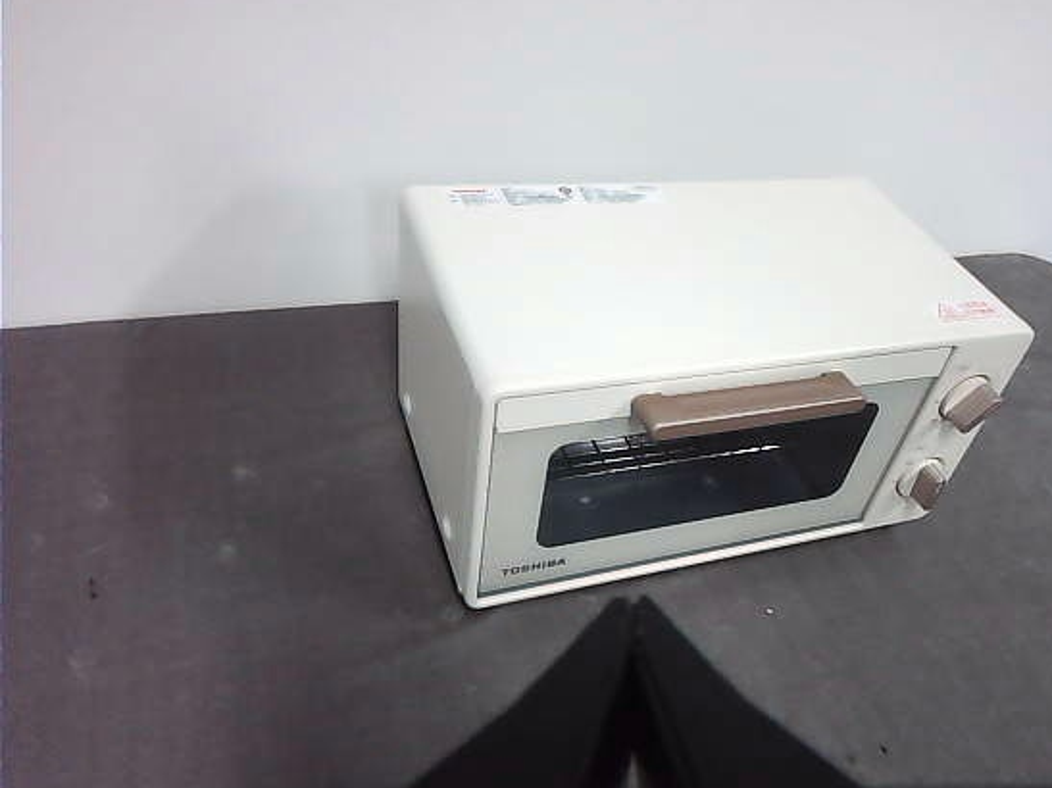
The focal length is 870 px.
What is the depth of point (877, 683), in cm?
58.6
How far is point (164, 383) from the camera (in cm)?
67.9
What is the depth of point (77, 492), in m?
0.588
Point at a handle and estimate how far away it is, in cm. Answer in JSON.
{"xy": [827, 396], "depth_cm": 48.7}
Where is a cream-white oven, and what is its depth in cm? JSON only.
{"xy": [656, 377], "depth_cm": 45.7}
